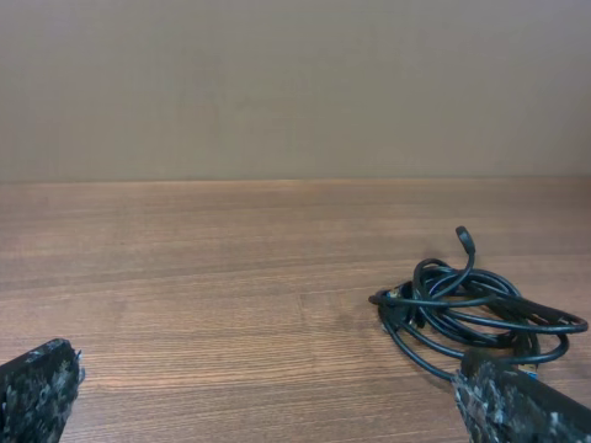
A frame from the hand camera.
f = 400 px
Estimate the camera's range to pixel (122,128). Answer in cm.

About 56.7cm.

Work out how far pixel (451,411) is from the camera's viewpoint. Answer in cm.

It's about 29.2cm away.

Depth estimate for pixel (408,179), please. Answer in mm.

Pixel (408,179) sits about 669mm away.

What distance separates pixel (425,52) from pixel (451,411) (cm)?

That's roughly 48.5cm.

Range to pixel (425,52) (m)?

It's 0.584m away.

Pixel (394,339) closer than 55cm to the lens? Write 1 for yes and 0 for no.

1

